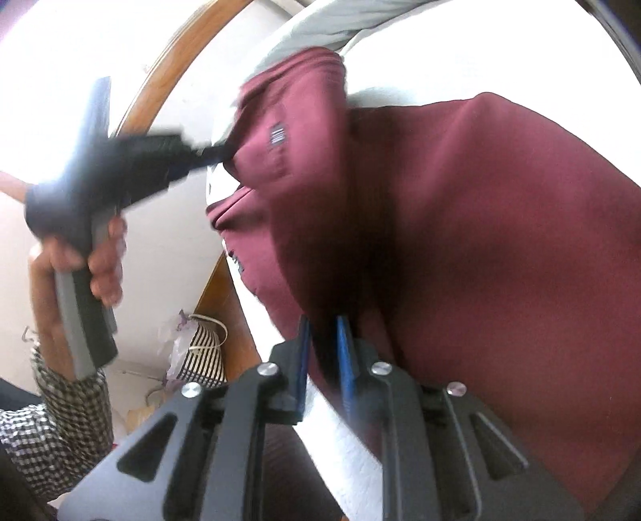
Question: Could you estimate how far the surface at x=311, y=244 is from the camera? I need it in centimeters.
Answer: 13.0 centimeters

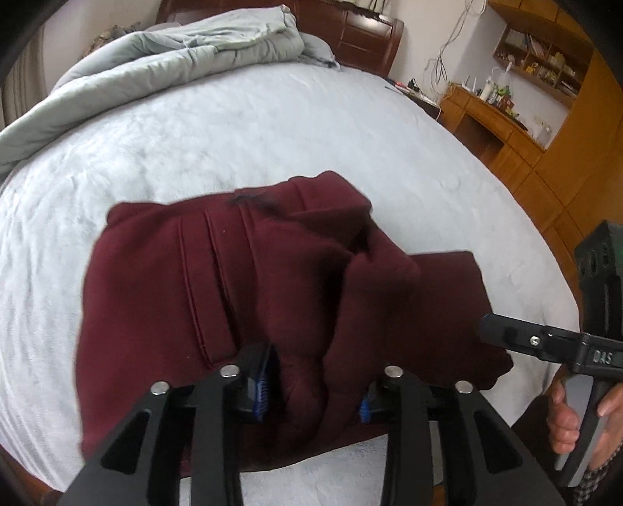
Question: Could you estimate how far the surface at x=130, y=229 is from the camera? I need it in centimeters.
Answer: 13.3 centimeters

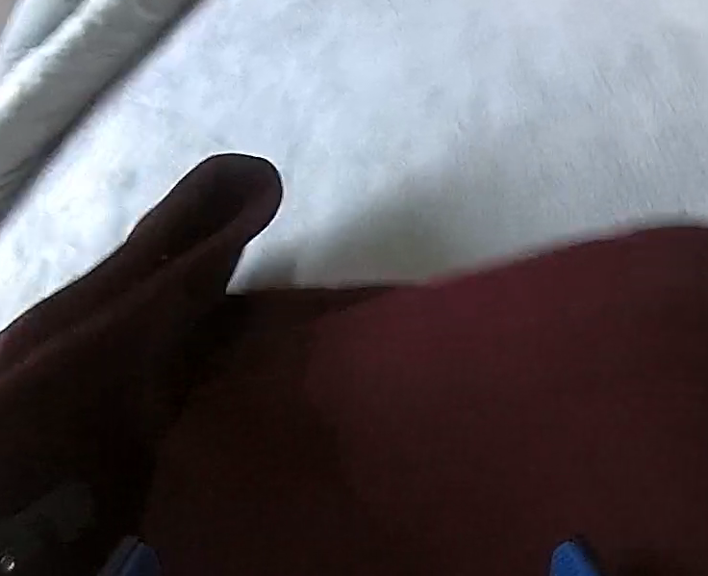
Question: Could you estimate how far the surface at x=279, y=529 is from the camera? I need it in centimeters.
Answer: 16.0 centimeters

